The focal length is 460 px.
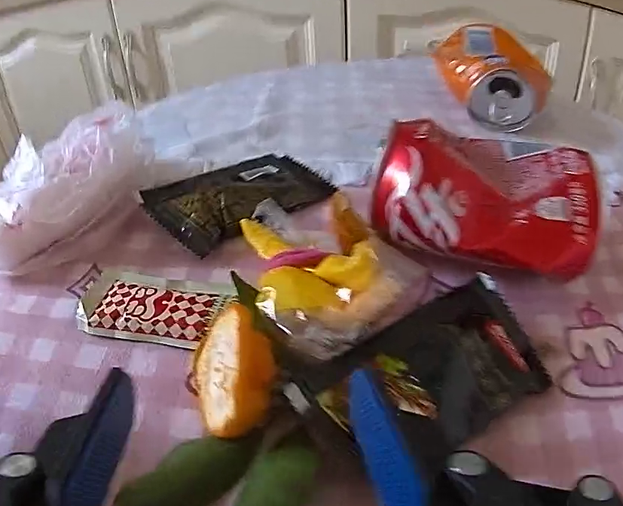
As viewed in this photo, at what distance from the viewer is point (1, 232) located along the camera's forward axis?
19.4 centimetres

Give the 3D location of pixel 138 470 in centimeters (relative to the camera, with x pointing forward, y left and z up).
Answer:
(13.9, 5.7, -7.5)

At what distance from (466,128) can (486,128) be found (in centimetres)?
1.5

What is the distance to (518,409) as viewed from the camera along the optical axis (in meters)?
0.156

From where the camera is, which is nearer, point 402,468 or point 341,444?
point 402,468

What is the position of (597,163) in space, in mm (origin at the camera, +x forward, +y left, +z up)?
(283, -207, 63)

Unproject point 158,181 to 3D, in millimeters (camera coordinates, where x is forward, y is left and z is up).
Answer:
(244, 83, 40)

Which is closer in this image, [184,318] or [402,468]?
[402,468]

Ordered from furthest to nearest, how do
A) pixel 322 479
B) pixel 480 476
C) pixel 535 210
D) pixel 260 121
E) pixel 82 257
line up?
pixel 260 121
pixel 82 257
pixel 535 210
pixel 322 479
pixel 480 476

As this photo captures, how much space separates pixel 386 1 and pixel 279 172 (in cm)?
53.2

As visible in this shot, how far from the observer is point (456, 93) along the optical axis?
0.306 metres

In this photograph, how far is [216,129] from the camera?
0.312 m

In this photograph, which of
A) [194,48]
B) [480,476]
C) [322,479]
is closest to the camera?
[480,476]

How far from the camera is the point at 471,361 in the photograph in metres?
0.154

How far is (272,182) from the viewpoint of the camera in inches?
9.82

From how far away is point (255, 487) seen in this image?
0.428 feet

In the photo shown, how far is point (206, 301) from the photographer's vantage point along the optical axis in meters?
0.190

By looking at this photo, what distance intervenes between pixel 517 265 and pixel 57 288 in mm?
208

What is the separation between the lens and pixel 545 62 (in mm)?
659

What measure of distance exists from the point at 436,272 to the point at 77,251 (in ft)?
0.570

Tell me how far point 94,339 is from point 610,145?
1.214 ft

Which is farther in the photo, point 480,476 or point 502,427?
point 502,427

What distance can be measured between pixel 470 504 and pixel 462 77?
0.289 meters
